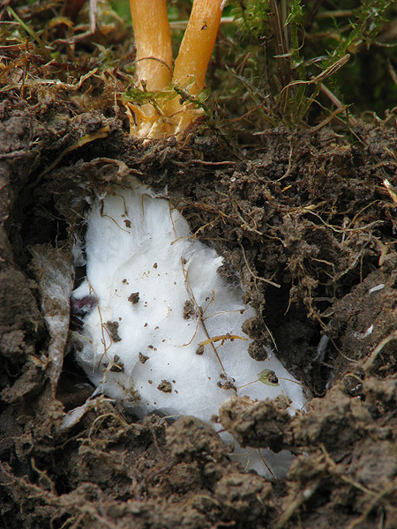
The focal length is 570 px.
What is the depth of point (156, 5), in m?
0.09
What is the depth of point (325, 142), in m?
0.09
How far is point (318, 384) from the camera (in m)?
0.09
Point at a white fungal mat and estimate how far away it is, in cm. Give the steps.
Pixel: (165, 316)
Edge pixels: (96, 200), (263, 473)
Apparent size = √((263 − 96)² + (473 − 200)²) = 320 px
Physical size ≈ 4.7 cm
Distance = focal length × physical size ÷ apparent size = 570 × 4.7 ÷ 320 = 8.4 cm
